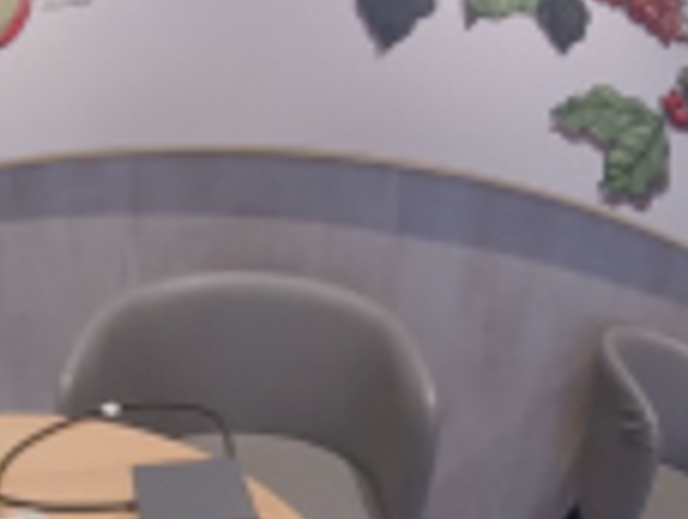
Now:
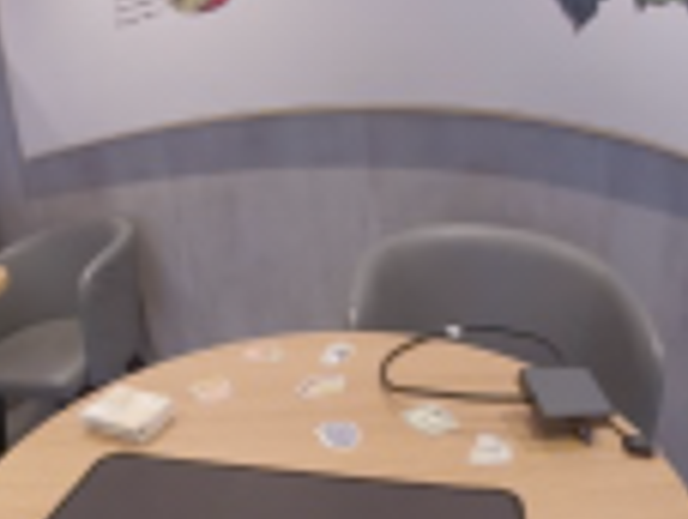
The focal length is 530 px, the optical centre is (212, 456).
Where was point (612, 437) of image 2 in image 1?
out of view
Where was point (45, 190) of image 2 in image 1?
out of view
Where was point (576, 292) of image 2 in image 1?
[341, 340]
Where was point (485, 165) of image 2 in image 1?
[255, 208]
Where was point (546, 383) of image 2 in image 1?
[166, 486]
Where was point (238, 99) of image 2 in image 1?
[8, 145]
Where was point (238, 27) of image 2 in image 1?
[20, 68]
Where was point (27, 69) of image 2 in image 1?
out of view
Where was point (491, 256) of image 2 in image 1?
[245, 306]
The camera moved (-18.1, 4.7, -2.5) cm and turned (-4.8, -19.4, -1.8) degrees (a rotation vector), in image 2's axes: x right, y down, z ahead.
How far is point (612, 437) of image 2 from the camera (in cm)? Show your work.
Same point in image 1: out of view, so can't triangulate
Depth ≈ 33.6 cm
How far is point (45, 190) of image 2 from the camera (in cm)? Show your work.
Same point in image 1: out of view, so can't triangulate
Depth ≈ 169.1 cm
